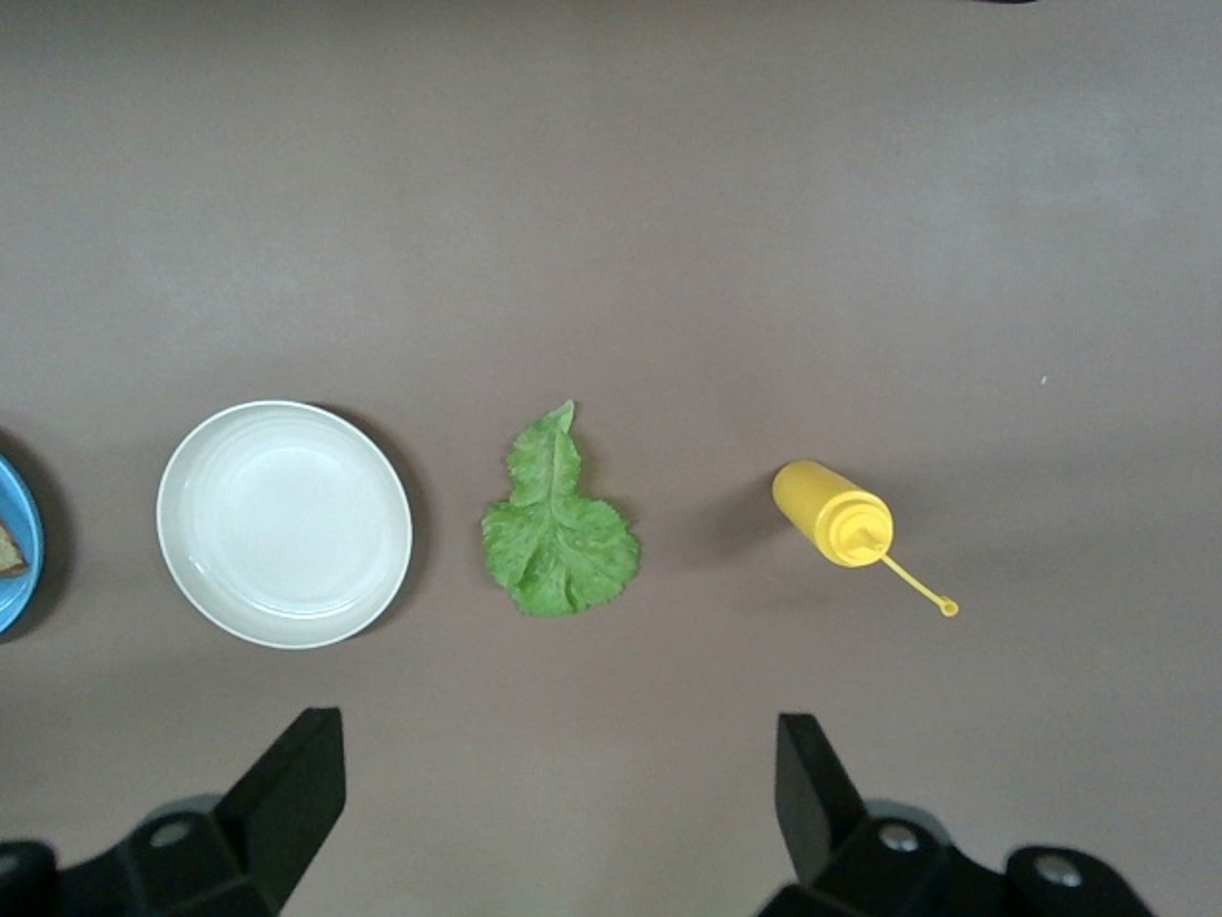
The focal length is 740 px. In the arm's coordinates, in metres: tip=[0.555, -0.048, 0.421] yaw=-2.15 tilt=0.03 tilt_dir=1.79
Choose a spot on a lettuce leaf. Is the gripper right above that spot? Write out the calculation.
Lettuce leaf: pixel (558, 535)
Going straight down, the gripper lands at: (607, 464)
Error right in the picture ≈ -0.039 m
Error up in the picture ≈ -0.054 m
Picture right, in the arm's axes = (cos(yaw), sin(yaw)) = (cos(-2.15), sin(-2.15)) = (-0.547, -0.837)
Picture up, in the arm's axes = (-sin(yaw), cos(yaw)) = (0.837, -0.547)
Move = error right · picture right + error up · picture up = -0.039 · (-0.547, -0.837) + (-0.054) · (0.837, -0.547) = (-0.024, 0.062) m
Target = tip + move = (0.555, -0.048) + (-0.024, 0.062) = (0.531, 0.014) m
Length of the move = √((-0.024)² + 0.062²) = 0.066 m
Lined up (within 0.02 m)? 0.066 ≥ 0.02, so no
